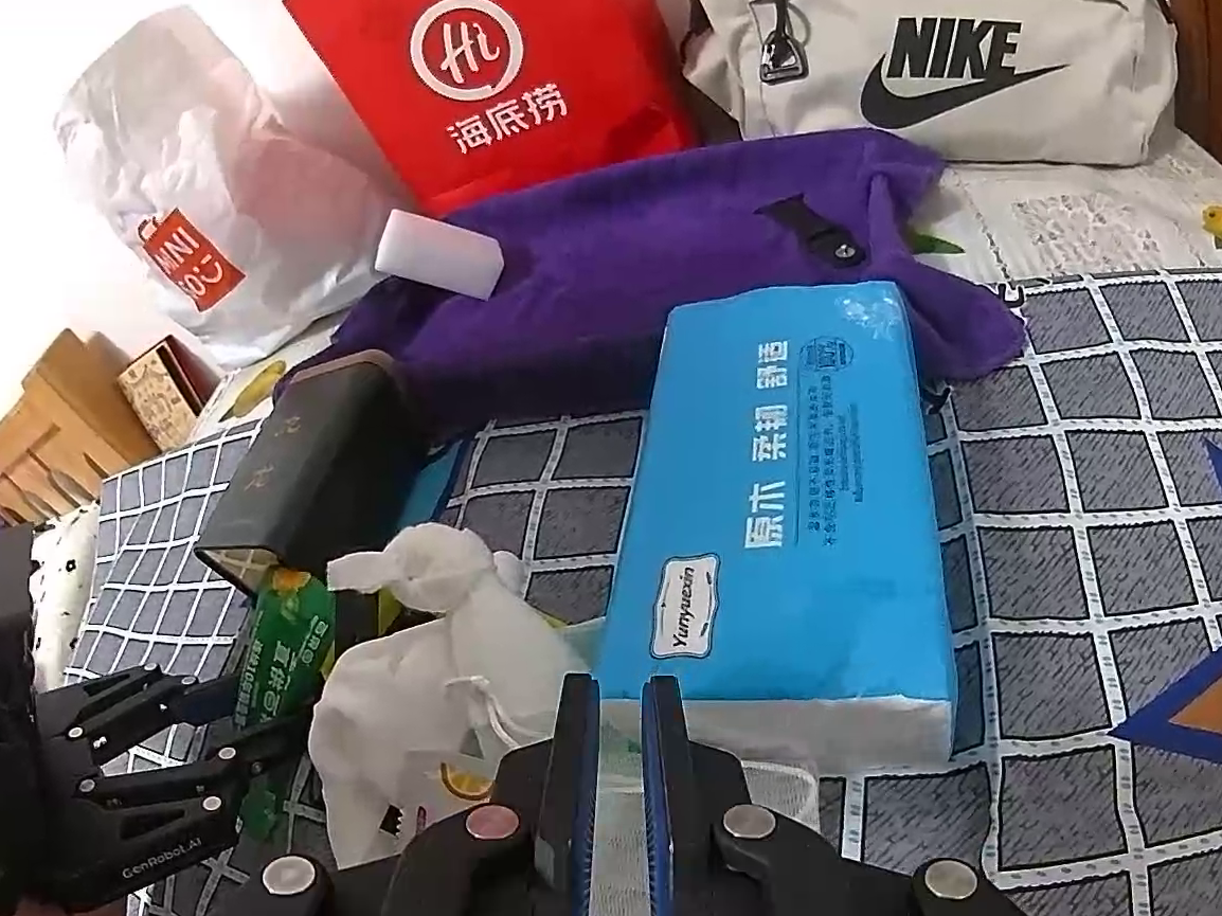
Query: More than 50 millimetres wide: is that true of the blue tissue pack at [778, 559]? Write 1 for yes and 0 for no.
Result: 1
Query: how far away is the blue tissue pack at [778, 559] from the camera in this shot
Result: Depth: 15.5 centimetres.
